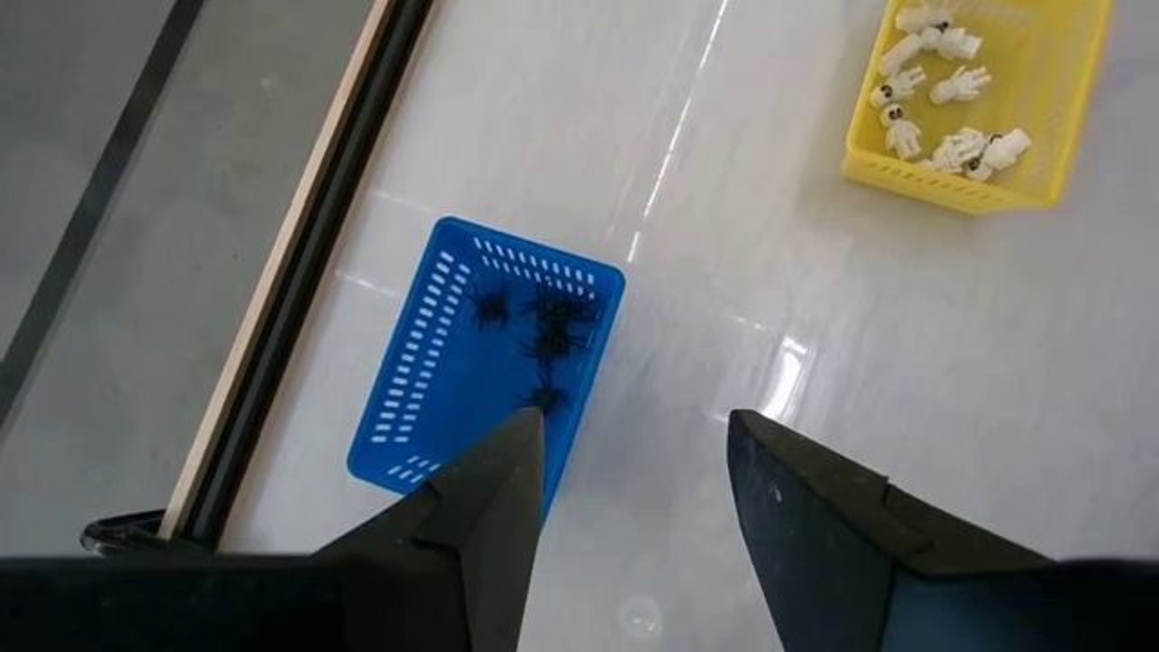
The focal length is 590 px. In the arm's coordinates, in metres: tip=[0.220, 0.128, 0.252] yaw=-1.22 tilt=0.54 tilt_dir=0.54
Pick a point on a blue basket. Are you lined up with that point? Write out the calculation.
Blue basket: at (457, 372)
Where the gripper would land: (650, 438)
Gap right in the image ≈ -0.122 m
Gap up in the image ≈ 0.042 m
Image right, in the arm's axes = (cos(yaw), sin(yaw)) = (cos(-1.22), sin(-1.22)) = (0.344, -0.939)
Image up, in the arm's axes = (-sin(yaw), cos(yaw)) = (0.939, 0.344)
Move = gap right × image right + gap up × image up = -0.122 × (0.344, -0.939) + 0.042 × (0.939, 0.344) = (-0.003, 0.129) m
New position = tip + move = (0.220, 0.128) + (-0.003, 0.129) = (0.217, 0.257) m
Distance to move = √((-0.003)² + 0.129²) = 0.129 m
Lined up (within 0.02 m)? 0.129 ≥ 0.02, so no
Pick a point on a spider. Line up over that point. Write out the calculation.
Spider: at (489, 301)
Where the gripper would land: (650, 438)
Gap right in the image ≈ -0.100 m
Gap up in the image ≈ 0.087 m
Image right, in the arm's axes = (cos(yaw), sin(yaw)) = (cos(-1.22), sin(-1.22)) = (0.344, -0.939)
Image up, in the arm's axes = (-sin(yaw), cos(yaw)) = (0.939, 0.344)
Move = gap right × image right + gap up × image up = -0.100 × (0.344, -0.939) + 0.087 × (0.939, 0.344) = (0.047, 0.124) m
New position = tip + move = (0.220, 0.128) + (0.047, 0.124) = (0.267, 0.252) m
Distance to move = √(0.047² + 0.124²) = 0.133 m
Lined up already (within 0.02 m)? 0.133 ≥ 0.02, so no
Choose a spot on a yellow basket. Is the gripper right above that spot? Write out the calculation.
Yellow basket: at (1044, 35)
Where the gripper would land: (650, 438)
Gap right in the image ≈ 0.246 m
Gap up in the image ≈ 0.241 m
Image right, in the arm's axes = (cos(yaw), sin(yaw)) = (cos(-1.22), sin(-1.22)) = (0.344, -0.939)
Image up, in the arm's axes = (-sin(yaw), cos(yaw)) = (0.939, 0.344)
Move = gap right × image right + gap up × image up = 0.246 × (0.344, -0.939) + 0.241 × (0.939, 0.344) = (0.311, -0.148) m
New position = tip + move = (0.220, 0.128) + (0.311, -0.148) = (0.531, -0.020) m
Distance to move = √(0.311² + (-0.148)²) = 0.344 m
Lined up (within 0.02 m)? 0.344 ≥ 0.02, so no
